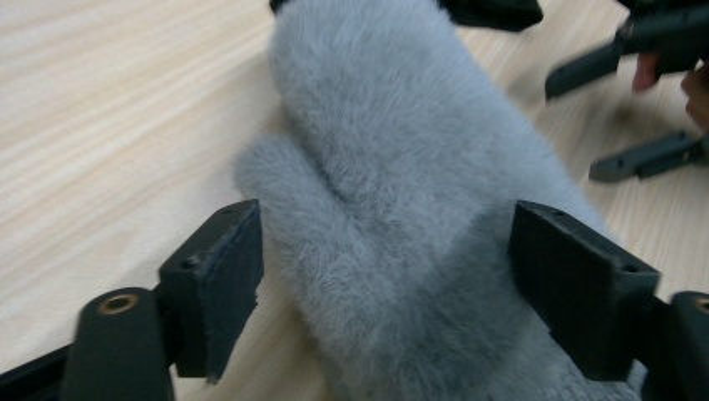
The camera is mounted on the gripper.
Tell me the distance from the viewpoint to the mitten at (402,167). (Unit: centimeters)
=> 12.2 cm
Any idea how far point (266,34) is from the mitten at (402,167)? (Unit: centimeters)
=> 13.2 cm
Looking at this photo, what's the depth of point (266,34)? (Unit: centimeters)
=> 20.2 cm
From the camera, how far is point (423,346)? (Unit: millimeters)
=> 99 mm
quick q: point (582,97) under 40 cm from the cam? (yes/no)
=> yes
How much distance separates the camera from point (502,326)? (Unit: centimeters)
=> 9.3 cm
